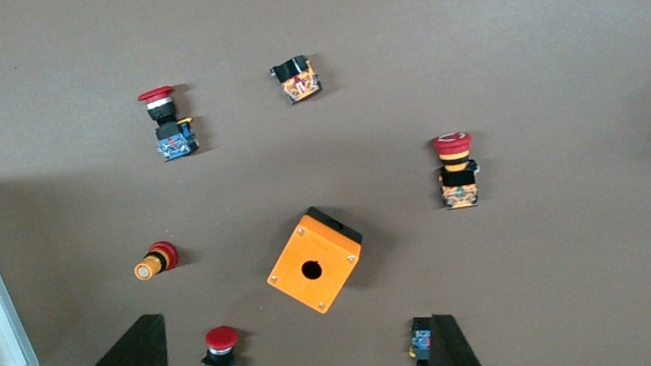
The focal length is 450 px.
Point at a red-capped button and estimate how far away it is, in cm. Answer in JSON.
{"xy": [220, 338], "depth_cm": 55.3}
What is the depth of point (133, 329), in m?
0.136
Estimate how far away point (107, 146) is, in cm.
53.4
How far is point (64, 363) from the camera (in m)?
0.626
